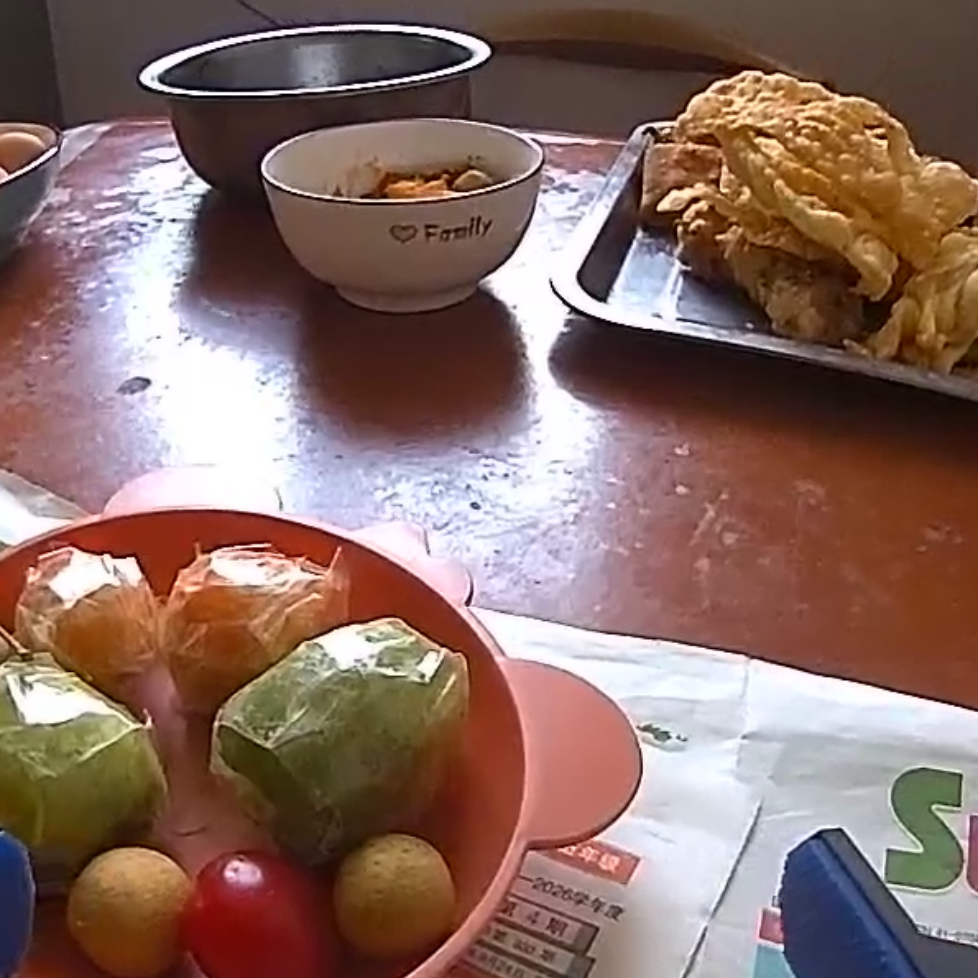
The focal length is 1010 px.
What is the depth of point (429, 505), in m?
0.30
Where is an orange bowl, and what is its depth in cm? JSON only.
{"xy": [548, 765], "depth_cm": 19.6}
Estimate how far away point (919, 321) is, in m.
0.33
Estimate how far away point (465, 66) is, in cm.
46.0
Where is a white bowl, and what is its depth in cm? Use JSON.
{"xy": [383, 253], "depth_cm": 36.4}
